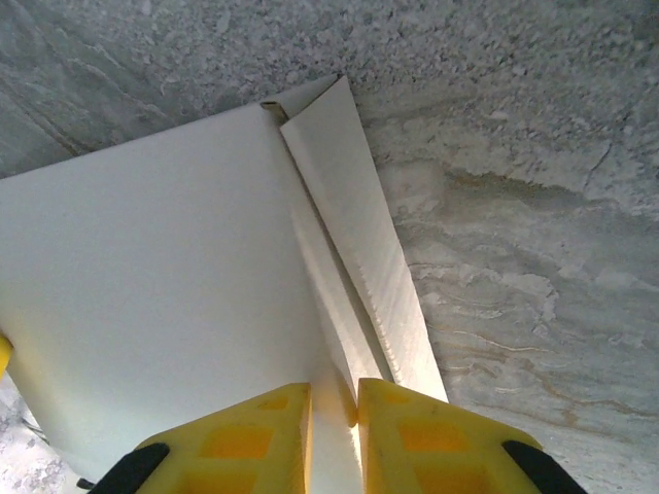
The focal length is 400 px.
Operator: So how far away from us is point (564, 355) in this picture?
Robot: Roughly 117mm from the viewpoint.
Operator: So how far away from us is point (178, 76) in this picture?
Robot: Roughly 110mm from the viewpoint.
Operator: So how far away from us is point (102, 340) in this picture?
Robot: Roughly 124mm from the viewpoint.
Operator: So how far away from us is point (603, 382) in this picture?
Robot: Roughly 117mm from the viewpoint.
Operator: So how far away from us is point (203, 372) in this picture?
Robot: Roughly 106mm from the viewpoint.
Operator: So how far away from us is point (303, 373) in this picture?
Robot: Roughly 89mm from the viewpoint.
